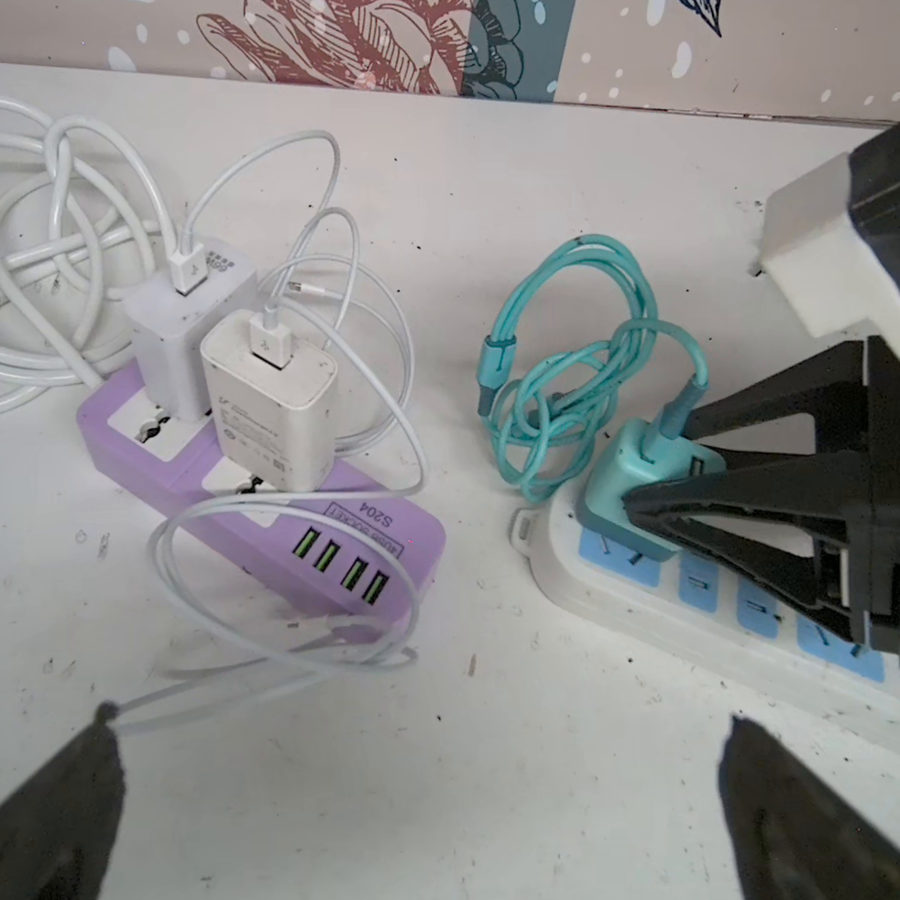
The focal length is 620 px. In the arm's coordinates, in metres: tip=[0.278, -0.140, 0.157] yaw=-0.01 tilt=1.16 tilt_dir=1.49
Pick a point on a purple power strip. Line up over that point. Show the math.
Purple power strip: pixel (301, 524)
Where the gripper would land: (350, 848)
Offset right in the picture ≈ -0.027 m
Offset up in the picture ≈ 0.096 m
Picture right, in the arm's axes = (cos(yaw), sin(yaw)) = (cos(-0.01), sin(-0.01)) = (1.000, -0.010)
Picture up, in the arm's axes = (-sin(yaw), cos(yaw)) = (0.010, 1.000)
Move = offset right × picture right + offset up × picture up = -0.027 × (1.000, -0.010) + 0.096 × (0.010, 1.000) = (-0.026, 0.096) m
Goal = tip + move = (0.278, -0.140) + (-0.026, 0.096) = (0.252, -0.044) m
Length of the move = √((-0.026)² + 0.096²) = 0.099 m
Already lined up (within 0.02 m)? 0.099 ≥ 0.02, so no
